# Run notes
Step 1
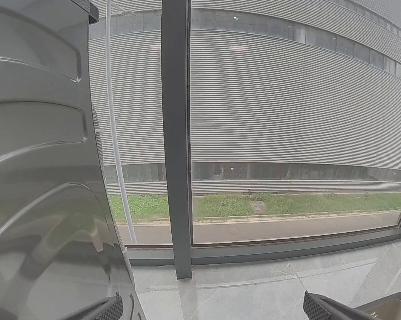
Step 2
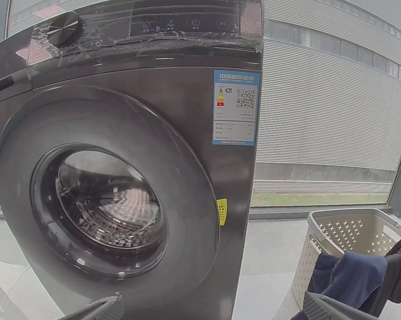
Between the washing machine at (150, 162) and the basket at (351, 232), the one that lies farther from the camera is the basket.
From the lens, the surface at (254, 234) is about 100.3 centimeters away.
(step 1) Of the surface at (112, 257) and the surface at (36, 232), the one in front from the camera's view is the surface at (36, 232).
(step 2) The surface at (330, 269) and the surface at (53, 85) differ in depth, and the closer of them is the surface at (53, 85).
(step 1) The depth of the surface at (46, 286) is 13.7 centimeters.
